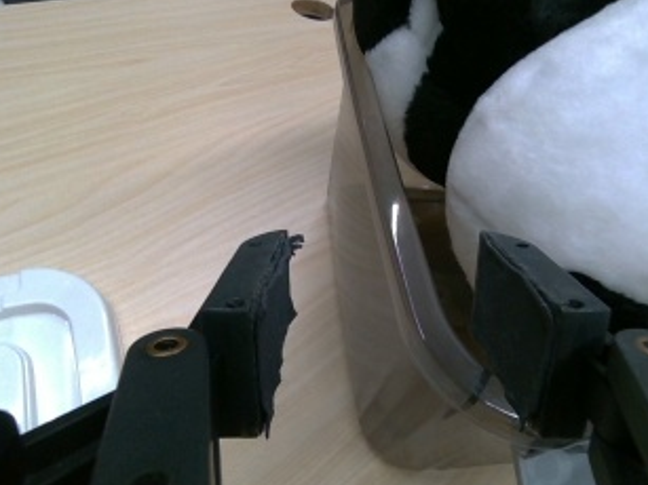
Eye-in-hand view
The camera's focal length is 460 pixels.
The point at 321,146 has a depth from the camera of thirty-six centimetres.
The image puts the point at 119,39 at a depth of forty centimetres.
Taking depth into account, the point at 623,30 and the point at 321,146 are twenty-five centimetres apart.
